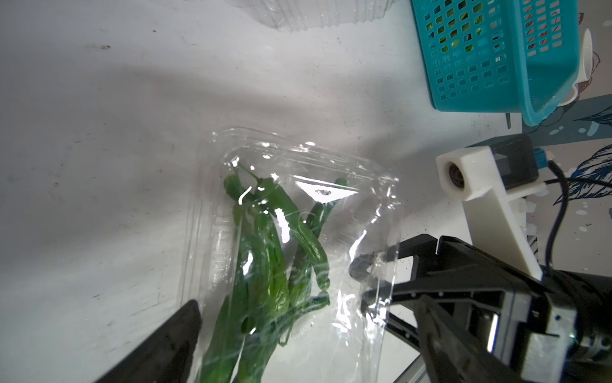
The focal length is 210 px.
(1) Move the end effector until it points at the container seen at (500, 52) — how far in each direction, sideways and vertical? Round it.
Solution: right 0.20 m, then up 0.10 m
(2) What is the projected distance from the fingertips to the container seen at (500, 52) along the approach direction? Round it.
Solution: about 0.19 m
